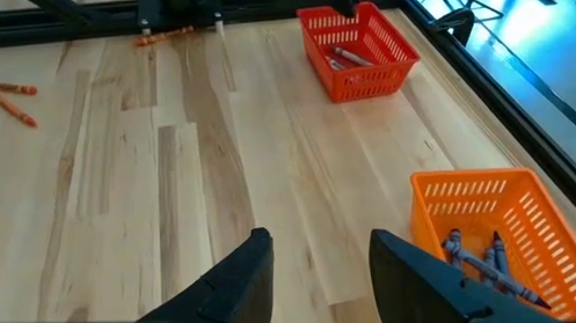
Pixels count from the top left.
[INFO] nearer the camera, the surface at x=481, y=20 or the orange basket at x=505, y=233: the orange basket at x=505, y=233
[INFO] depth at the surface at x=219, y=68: 1.7 ft
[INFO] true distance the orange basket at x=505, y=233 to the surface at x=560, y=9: 10.0 ft
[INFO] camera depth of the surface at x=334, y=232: 1.1 ft
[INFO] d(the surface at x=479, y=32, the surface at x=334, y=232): 8.2 ft
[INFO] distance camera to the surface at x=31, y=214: 1.2 ft
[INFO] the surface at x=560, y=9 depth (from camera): 8.6 ft
